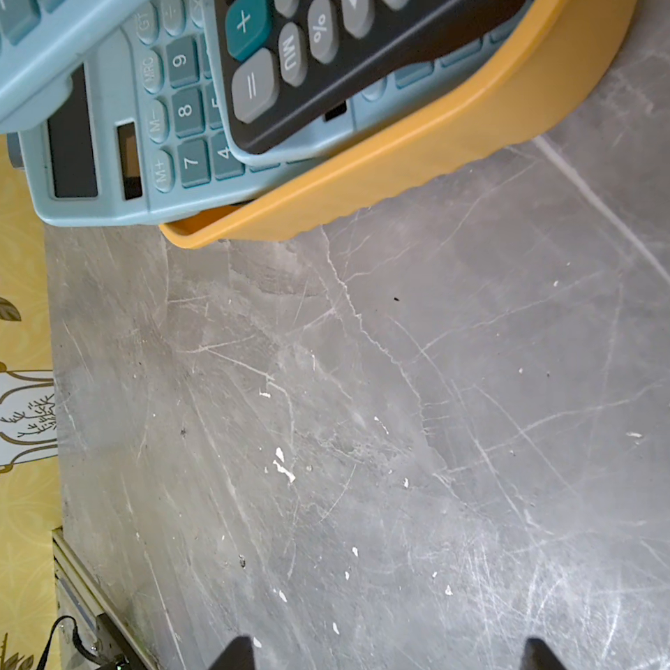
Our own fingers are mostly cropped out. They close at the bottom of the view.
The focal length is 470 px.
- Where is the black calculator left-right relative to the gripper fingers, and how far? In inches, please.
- It comes to 0.8 inches left.
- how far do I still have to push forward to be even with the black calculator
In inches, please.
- Looks like 4.7 inches.
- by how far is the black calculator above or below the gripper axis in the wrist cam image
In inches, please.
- Moving 4.6 inches up aligns it.
